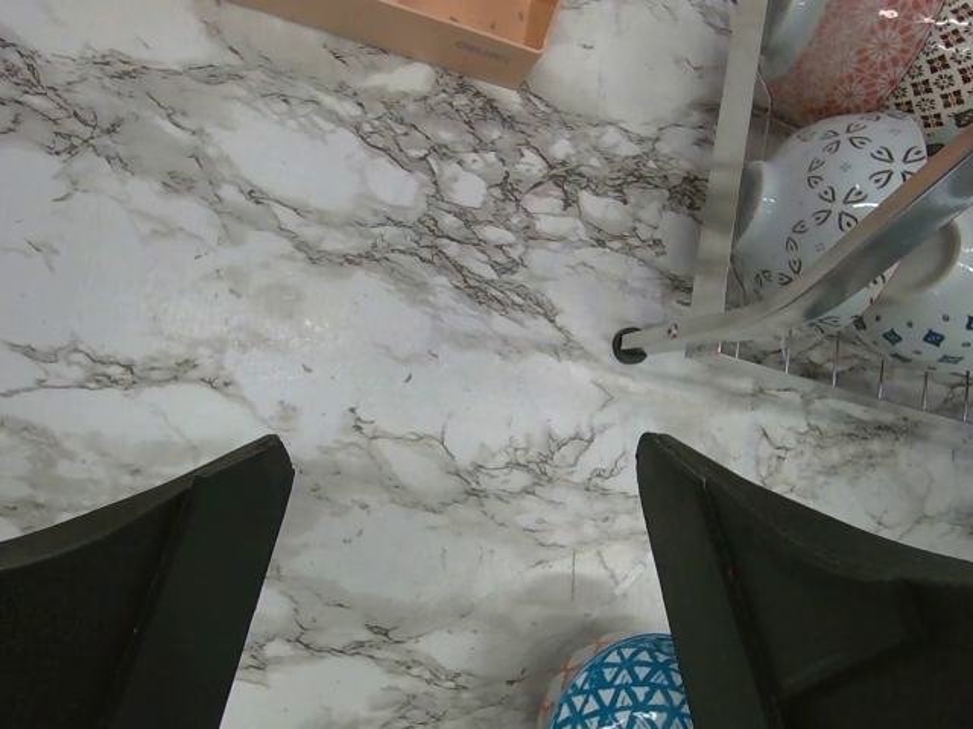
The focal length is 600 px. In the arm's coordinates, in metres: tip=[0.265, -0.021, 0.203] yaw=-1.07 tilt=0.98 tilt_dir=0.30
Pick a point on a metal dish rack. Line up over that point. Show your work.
Metal dish rack: at (897, 234)
Where the gripper would land: (378, 432)
Offset right in the image ≈ 0.157 m
Offset up in the image ≈ 0.070 m
Image right, in the arm's axes = (cos(yaw), sin(yaw)) = (cos(-1.07), sin(-1.07)) = (0.480, -0.877)
Image up, in the arm's axes = (-sin(yaw), cos(yaw)) = (0.877, 0.480)
Move = offset right × image right + offset up × image up = 0.157 × (0.480, -0.877) + 0.070 × (0.877, 0.480) = (0.137, -0.104) m
Goal = tip + move = (0.265, -0.021) + (0.137, -0.104) = (0.402, -0.125) m
Distance to move = √(0.137² + (-0.104)²) = 0.172 m
Lined up before moving (within 0.02 m)? 0.172 ≥ 0.02, so no
